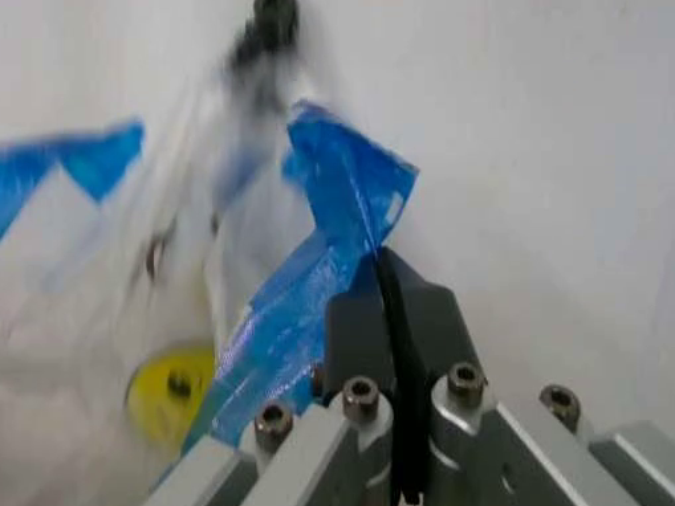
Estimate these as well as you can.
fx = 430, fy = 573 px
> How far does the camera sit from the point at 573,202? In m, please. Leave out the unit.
0.427
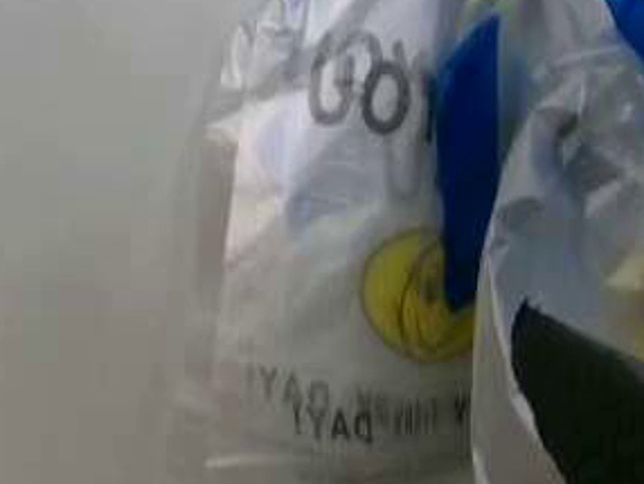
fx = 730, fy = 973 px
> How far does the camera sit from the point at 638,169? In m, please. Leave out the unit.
0.371
